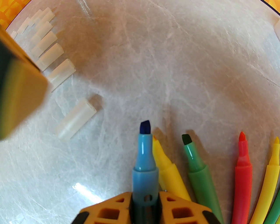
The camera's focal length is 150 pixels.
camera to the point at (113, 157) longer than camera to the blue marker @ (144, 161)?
Yes.
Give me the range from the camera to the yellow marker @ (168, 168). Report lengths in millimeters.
About 92 mm.
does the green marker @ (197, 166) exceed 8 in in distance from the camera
No.
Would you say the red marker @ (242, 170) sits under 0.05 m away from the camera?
No.
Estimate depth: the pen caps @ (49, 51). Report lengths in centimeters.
About 12.5 cm.
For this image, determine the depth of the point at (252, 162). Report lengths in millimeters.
About 93 mm.
